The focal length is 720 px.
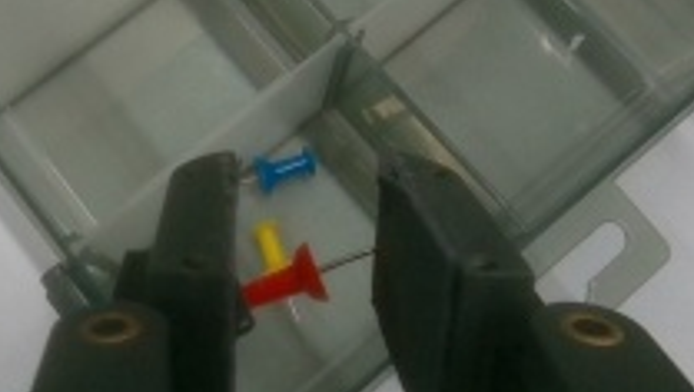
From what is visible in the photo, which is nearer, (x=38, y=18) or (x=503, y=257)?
(x=503, y=257)

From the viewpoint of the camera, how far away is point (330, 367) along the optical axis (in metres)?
0.161

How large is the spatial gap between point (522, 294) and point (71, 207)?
0.118m

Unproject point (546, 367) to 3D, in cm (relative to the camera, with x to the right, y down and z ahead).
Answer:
(1.7, 1.5, 6.6)

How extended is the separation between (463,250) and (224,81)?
0.353 feet

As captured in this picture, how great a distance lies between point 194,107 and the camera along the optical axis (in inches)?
6.58

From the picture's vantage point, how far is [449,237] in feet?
0.256

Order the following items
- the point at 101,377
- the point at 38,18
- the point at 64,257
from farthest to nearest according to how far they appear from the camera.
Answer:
1. the point at 38,18
2. the point at 64,257
3. the point at 101,377

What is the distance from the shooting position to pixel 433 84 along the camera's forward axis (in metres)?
0.175

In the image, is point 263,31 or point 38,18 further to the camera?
point 263,31

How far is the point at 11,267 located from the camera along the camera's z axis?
6.20 inches

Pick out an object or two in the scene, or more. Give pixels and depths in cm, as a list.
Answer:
- organizer box (41, 117): 16.1 cm

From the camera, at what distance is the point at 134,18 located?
16.8cm

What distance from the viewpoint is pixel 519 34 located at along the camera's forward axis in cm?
18.0

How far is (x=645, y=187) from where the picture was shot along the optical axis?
0.181 m

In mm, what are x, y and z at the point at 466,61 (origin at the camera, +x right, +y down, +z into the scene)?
(28, -32, 177)
